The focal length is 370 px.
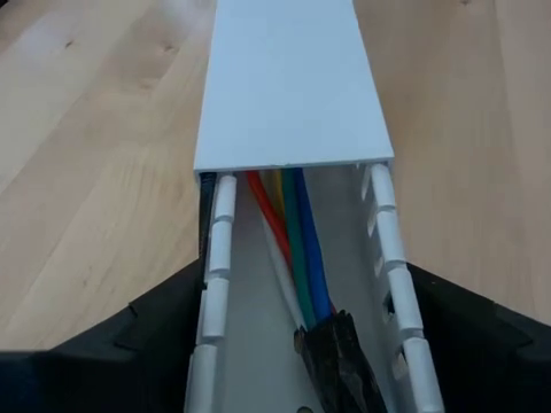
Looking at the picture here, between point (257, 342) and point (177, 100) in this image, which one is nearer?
point (257, 342)

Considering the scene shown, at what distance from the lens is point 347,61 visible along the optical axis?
0.379ft

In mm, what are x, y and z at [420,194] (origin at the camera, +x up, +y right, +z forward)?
(5, 55, 143)

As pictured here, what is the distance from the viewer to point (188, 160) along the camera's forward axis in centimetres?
16.6

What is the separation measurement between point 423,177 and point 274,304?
3.09 inches

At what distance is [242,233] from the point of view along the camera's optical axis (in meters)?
0.133

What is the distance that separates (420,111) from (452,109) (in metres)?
0.014

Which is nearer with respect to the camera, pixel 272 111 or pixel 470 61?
pixel 272 111

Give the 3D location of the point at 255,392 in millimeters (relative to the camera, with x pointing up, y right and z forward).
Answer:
(-53, -6, 104)

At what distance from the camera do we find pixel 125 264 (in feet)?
0.455

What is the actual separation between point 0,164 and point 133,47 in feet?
0.332

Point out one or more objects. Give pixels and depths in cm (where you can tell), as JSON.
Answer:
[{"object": "white lid", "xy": [289, 79], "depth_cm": 11.0}, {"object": "cables", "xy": [294, 248]}]

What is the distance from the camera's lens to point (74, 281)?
13.6cm

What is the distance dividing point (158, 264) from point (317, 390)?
0.073 metres

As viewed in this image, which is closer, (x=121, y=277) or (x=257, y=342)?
(x=257, y=342)

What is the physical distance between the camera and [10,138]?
7.38 inches

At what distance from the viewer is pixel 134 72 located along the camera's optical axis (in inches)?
8.21

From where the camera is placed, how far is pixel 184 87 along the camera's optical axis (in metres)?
0.196
